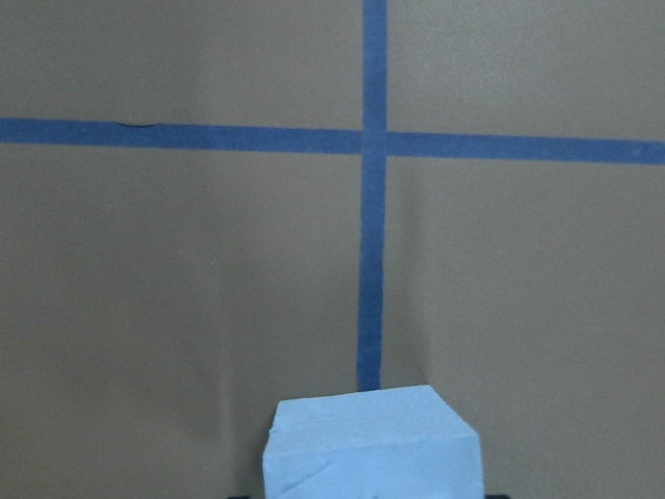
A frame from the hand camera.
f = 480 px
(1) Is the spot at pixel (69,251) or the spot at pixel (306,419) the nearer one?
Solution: The spot at pixel (306,419).
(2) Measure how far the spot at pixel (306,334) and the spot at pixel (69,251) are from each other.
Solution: 9.6 cm.
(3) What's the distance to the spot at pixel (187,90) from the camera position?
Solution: 18.8 cm.
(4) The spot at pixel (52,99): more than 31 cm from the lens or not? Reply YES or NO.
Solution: NO.
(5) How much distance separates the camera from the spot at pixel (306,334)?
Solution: 18.7 cm.
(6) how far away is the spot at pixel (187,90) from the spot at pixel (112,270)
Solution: 7.5 cm.
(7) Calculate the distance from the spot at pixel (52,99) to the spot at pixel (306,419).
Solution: 15.4 cm.
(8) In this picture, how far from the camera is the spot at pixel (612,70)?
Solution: 19.5 cm.
